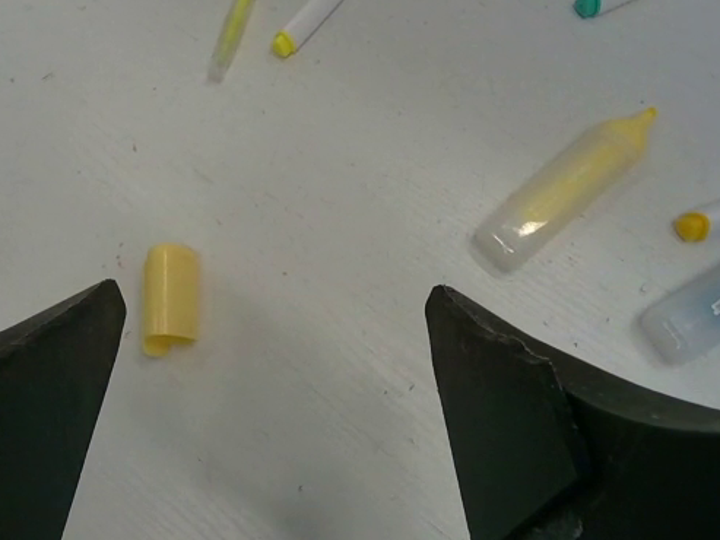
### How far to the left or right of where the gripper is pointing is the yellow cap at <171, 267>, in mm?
left: 45

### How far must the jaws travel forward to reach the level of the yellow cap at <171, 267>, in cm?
5.6

